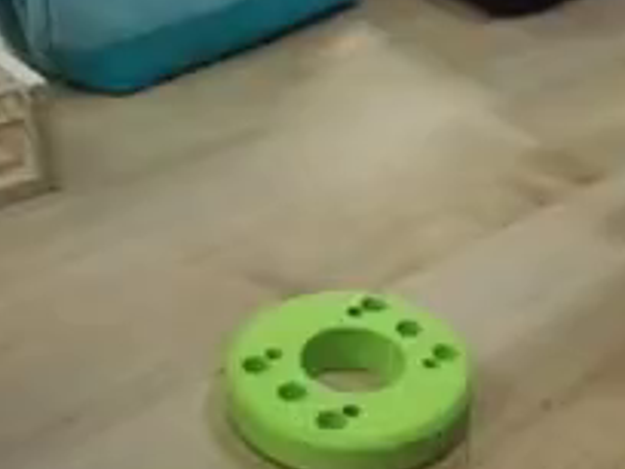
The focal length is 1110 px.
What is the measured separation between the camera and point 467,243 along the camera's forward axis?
51.4 centimetres

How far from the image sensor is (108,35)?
0.60 m

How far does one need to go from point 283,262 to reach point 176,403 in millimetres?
99

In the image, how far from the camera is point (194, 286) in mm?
476

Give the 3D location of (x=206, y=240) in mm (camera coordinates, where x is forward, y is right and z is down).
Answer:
(505, -44, 3)

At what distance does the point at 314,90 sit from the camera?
2.084 ft

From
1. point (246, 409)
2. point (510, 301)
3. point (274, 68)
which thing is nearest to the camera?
point (246, 409)

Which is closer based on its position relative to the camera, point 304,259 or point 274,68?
point 304,259

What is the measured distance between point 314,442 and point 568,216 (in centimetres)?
22.2

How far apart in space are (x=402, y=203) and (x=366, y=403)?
172 millimetres

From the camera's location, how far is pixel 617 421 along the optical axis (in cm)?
41.5

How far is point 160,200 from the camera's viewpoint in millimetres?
532

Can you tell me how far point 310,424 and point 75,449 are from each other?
3.14 inches

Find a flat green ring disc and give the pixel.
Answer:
(350, 381)

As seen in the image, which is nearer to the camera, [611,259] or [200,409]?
[200,409]

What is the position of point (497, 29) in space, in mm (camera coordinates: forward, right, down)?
(727, 119, -132)

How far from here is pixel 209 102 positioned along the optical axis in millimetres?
613

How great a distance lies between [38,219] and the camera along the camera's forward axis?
0.51m
